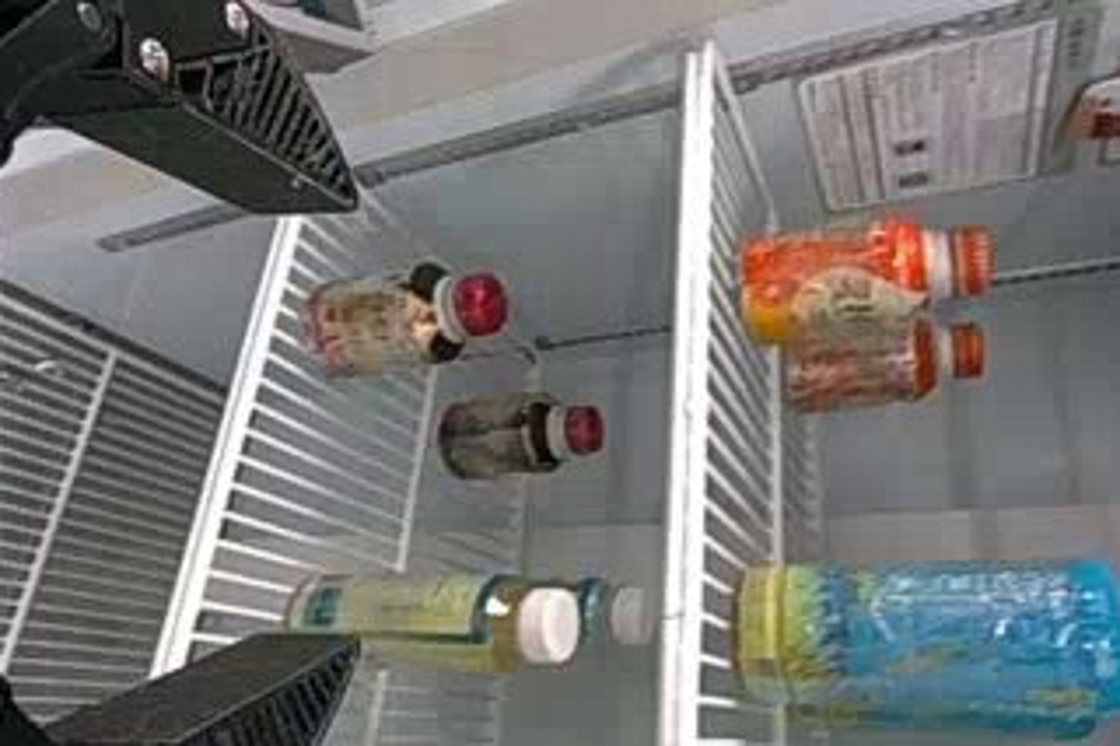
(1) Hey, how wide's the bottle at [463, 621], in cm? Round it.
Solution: 5 centimetres
